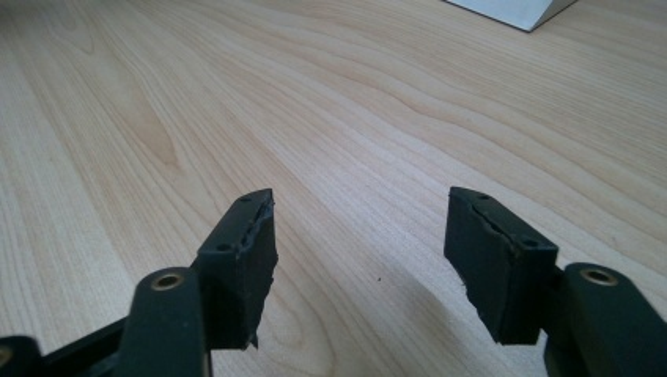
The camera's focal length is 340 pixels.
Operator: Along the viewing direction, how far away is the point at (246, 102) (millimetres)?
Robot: About 189 millimetres.
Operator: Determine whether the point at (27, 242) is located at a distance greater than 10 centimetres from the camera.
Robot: yes
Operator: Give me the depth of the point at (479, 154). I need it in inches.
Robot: Depth: 6.0 inches.
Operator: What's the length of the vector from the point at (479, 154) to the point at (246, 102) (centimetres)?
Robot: Around 12.3 centimetres, point to point.
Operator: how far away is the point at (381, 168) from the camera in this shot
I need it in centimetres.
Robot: It's roughly 15.3 centimetres from the lens.
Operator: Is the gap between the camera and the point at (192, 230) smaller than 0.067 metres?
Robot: no
